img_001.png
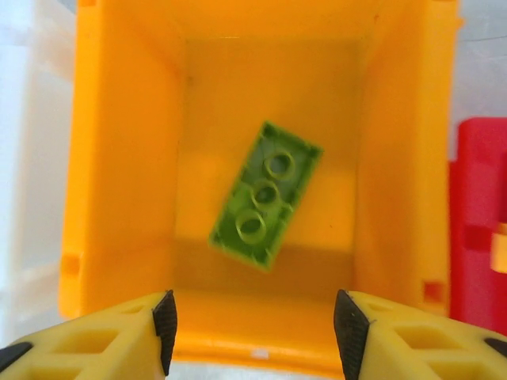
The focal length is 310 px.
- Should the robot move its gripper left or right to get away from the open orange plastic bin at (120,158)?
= right
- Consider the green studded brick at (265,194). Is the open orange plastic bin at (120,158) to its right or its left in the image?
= left
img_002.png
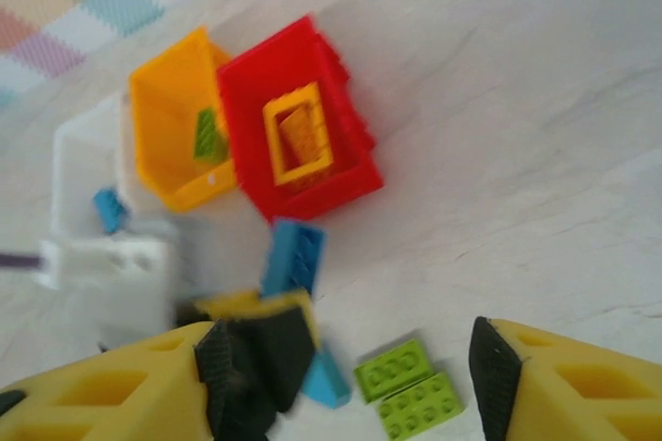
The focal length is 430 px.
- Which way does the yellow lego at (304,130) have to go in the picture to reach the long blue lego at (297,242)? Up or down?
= down
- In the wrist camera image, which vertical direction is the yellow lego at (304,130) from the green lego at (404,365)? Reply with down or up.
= up
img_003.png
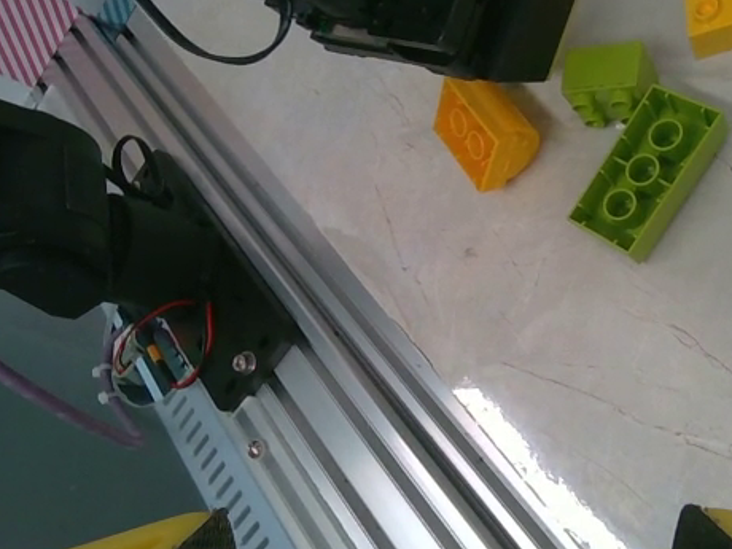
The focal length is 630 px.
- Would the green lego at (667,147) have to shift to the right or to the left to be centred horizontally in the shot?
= left
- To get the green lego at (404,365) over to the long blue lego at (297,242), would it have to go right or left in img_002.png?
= left
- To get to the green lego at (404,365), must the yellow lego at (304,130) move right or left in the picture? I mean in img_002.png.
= right
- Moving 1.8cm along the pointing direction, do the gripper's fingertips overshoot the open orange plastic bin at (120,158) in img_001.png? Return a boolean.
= False
